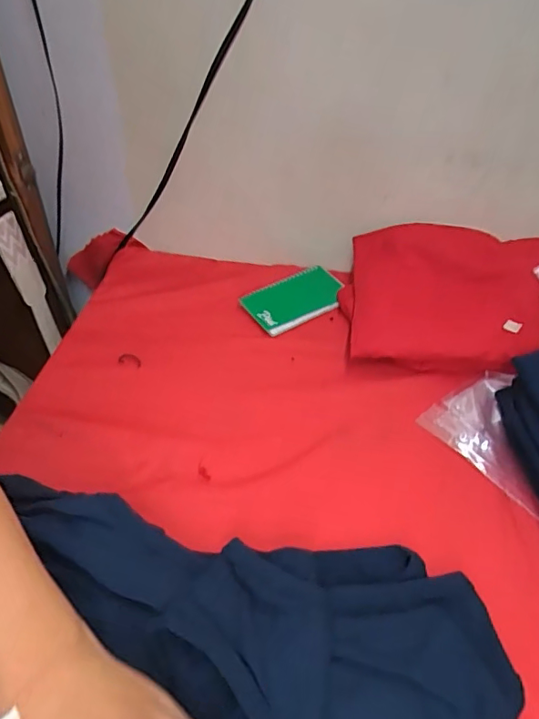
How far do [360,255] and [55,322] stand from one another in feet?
1.45

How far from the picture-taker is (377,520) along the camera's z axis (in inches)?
18.83

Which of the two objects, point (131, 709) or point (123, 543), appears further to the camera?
point (123, 543)

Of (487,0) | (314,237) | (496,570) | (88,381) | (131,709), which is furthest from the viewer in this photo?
(314,237)

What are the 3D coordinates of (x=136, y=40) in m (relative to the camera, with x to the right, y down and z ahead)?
(-0.140, -0.334, 0.537)

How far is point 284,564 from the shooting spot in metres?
0.39

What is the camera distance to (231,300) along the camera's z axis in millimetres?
698

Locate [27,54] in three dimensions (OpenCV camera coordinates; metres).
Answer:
(-0.282, -0.356, 0.597)

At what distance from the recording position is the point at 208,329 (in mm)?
658

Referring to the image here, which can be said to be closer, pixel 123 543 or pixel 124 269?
pixel 123 543

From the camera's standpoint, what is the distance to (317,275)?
0.73 metres

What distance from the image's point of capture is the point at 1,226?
24.37 inches

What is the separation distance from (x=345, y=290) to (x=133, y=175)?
0.33 metres

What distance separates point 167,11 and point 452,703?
1.978ft

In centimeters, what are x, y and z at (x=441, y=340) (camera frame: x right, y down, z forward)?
(19.8, -2.2, 59.1)

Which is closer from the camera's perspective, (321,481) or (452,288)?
(321,481)

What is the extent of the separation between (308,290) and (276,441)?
25.2cm

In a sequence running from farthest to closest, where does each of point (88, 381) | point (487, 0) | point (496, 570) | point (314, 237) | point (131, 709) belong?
1. point (314, 237)
2. point (88, 381)
3. point (496, 570)
4. point (487, 0)
5. point (131, 709)

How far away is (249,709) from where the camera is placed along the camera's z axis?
33.4cm

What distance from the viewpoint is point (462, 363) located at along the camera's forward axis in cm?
58.9

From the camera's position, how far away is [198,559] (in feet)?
1.31

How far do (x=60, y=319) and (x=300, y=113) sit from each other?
0.45 meters

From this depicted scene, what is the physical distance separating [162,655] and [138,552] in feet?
0.24
